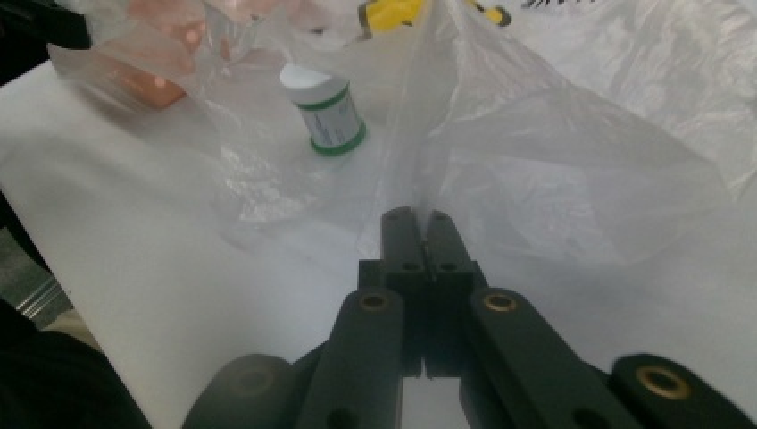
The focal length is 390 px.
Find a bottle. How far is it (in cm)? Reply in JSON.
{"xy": [325, 111], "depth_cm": 23.4}
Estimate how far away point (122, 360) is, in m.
0.197
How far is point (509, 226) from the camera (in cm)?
18.6
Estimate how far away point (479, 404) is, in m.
0.066
